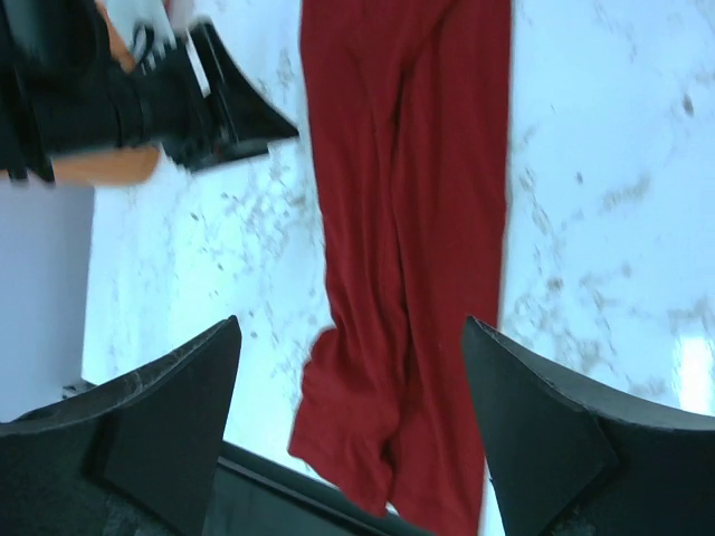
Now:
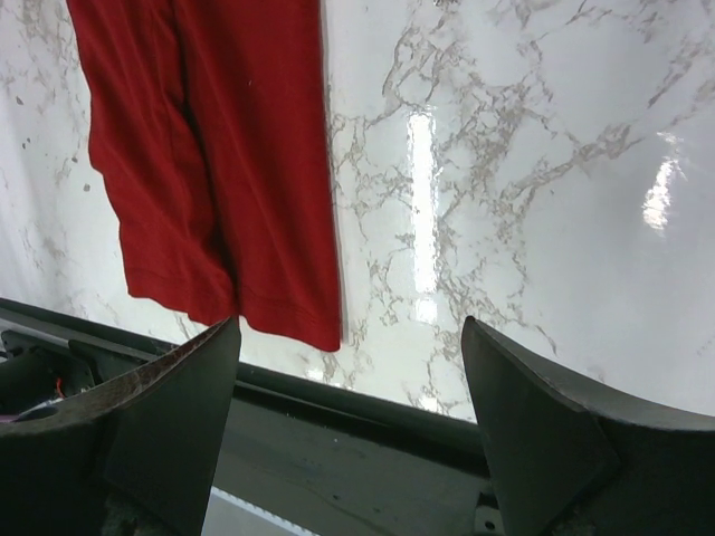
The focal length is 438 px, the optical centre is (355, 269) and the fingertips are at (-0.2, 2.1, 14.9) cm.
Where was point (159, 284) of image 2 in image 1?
[319, 452]
